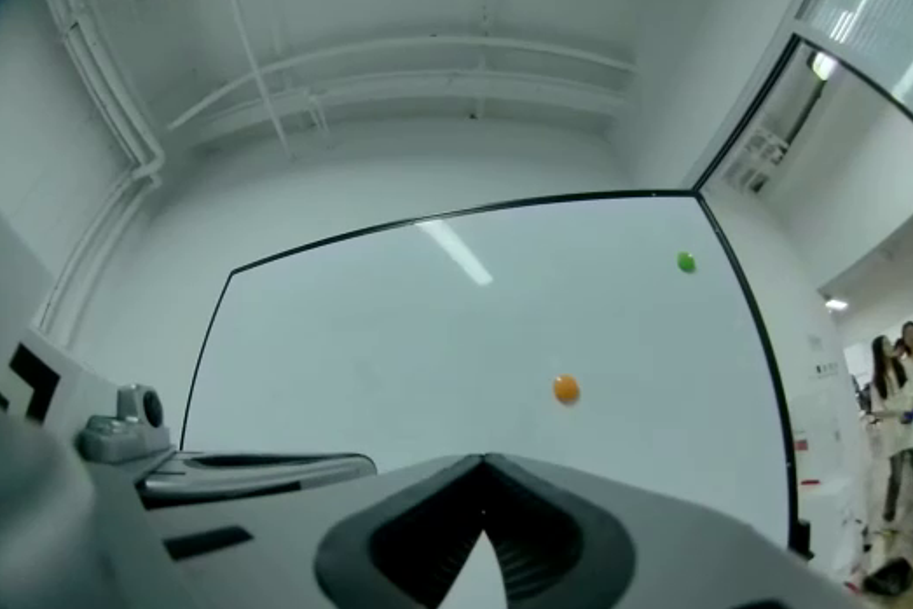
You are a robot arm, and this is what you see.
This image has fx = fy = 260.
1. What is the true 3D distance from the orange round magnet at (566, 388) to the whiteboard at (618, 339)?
9.6 centimetres
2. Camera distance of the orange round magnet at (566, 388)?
31.3 centimetres
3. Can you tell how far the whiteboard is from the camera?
32.4 centimetres
